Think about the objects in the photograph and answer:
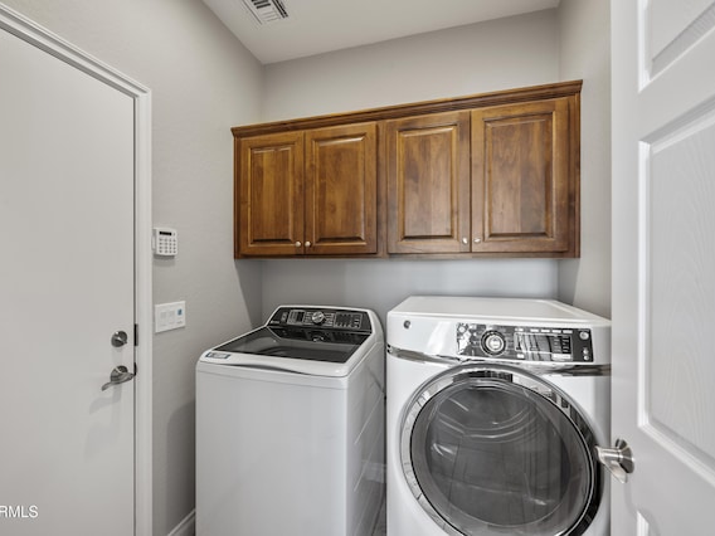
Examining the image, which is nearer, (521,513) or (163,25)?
(521,513)

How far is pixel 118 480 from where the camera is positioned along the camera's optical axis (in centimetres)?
130

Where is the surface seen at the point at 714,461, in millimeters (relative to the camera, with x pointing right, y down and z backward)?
(559, 303, -512)

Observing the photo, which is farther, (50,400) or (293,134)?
(293,134)

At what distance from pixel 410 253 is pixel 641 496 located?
4.05 ft

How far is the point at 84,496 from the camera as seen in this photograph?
1174 millimetres

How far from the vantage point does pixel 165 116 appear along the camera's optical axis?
1494 mm

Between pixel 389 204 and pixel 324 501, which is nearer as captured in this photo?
pixel 324 501

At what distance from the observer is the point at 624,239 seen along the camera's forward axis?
2.45ft

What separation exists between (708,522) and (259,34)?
2653 mm

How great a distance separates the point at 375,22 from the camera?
1.91 metres

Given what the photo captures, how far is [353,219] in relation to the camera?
180 cm

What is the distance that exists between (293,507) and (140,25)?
2.15 m

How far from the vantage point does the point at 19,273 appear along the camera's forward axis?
0.99 m

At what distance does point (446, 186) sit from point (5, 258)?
1748 millimetres

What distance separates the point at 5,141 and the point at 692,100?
67.0 inches

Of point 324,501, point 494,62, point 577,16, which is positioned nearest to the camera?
point 324,501

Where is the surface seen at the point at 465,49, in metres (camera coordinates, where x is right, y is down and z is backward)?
(0.66, -1.34, -1.96)

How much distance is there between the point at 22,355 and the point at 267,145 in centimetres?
148

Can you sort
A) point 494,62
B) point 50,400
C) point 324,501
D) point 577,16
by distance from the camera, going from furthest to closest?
point 494,62
point 577,16
point 324,501
point 50,400

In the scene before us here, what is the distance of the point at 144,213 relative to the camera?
4.48ft

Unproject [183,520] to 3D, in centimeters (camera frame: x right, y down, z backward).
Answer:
(-89, 128, -160)

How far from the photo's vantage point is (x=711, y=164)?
1.70 feet
